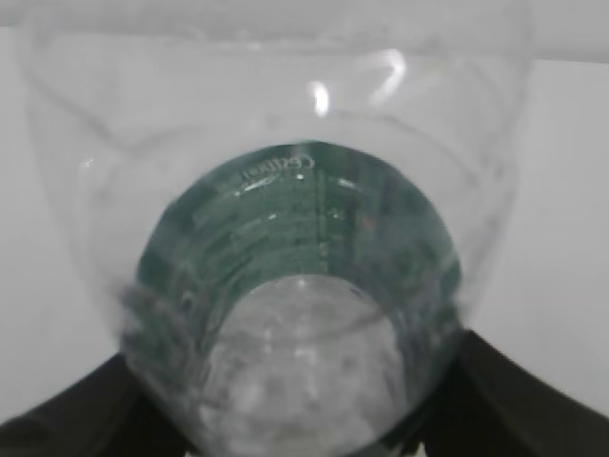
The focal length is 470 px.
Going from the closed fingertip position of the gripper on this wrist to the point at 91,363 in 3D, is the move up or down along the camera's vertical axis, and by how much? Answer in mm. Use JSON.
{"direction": "down", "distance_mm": 28}

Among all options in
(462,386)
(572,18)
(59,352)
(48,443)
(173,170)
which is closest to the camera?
(48,443)

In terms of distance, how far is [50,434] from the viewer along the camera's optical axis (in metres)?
0.063

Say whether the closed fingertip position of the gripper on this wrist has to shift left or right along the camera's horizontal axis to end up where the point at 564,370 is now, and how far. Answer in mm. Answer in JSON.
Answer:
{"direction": "right", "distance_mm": 92}

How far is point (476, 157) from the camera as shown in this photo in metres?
0.260

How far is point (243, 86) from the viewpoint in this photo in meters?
0.315

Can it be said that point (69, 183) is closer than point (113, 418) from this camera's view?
No

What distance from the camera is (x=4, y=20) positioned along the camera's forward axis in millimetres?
388

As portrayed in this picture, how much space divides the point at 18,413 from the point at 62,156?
14.5 cm

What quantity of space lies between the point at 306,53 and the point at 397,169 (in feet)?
0.477

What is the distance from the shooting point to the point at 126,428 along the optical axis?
6.7cm

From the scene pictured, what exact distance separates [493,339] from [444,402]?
0.096 m

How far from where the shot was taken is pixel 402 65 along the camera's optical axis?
1.116ft

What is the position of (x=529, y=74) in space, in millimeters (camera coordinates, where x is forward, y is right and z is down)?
(329, 155, -95)

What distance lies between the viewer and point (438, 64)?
13.42 inches

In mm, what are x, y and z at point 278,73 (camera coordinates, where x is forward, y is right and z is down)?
(329, -20, -97)

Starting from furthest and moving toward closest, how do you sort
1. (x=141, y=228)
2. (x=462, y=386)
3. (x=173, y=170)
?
(x=173, y=170), (x=141, y=228), (x=462, y=386)

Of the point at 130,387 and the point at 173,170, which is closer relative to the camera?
the point at 130,387

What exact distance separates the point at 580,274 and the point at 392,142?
0.119 metres

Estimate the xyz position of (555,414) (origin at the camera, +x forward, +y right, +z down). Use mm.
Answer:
(68, 36, 29)

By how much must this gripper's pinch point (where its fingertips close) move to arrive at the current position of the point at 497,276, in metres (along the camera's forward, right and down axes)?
(0.077, 0.081, 0.002)

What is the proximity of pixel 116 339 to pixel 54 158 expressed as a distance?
0.129m

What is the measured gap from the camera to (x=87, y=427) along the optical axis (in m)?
0.065

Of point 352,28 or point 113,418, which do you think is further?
point 352,28

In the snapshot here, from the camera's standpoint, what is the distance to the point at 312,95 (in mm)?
309

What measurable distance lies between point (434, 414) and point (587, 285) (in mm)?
133

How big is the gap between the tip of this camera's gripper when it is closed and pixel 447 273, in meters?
0.100
